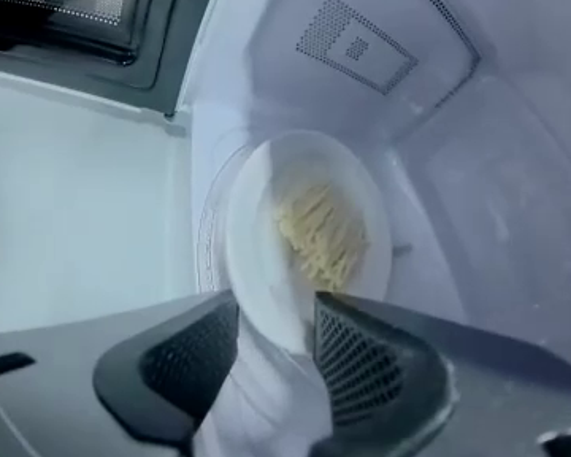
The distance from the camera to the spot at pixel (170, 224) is 17.6cm.
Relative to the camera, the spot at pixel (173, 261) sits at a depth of 16.8cm.
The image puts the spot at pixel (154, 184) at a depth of 17.9cm.
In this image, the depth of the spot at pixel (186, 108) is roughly 19.7cm.
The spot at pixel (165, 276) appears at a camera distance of 16.1cm.
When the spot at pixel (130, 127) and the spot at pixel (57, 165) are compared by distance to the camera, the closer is the spot at pixel (57, 165).
